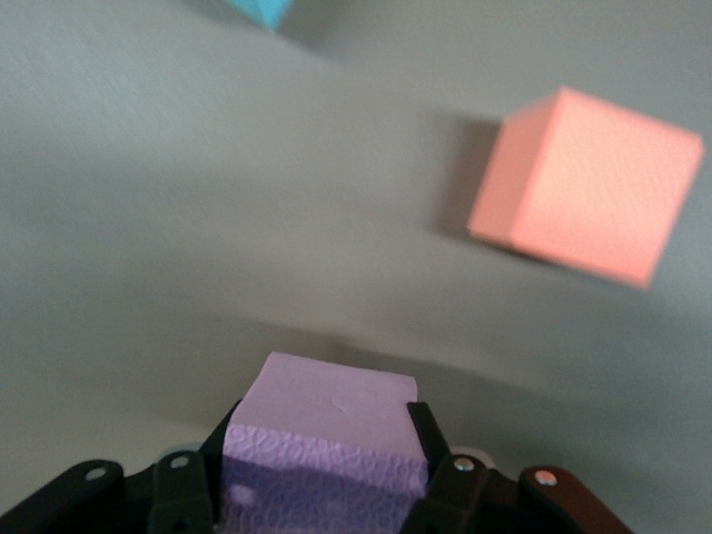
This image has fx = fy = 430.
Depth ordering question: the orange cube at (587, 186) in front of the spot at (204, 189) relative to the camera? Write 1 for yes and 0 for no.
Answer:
1
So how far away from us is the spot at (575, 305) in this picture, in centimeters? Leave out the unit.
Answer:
23.3
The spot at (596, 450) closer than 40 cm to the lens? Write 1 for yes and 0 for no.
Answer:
1
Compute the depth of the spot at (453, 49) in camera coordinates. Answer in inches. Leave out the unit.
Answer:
8.3
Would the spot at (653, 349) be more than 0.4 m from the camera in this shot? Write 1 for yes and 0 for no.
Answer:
0
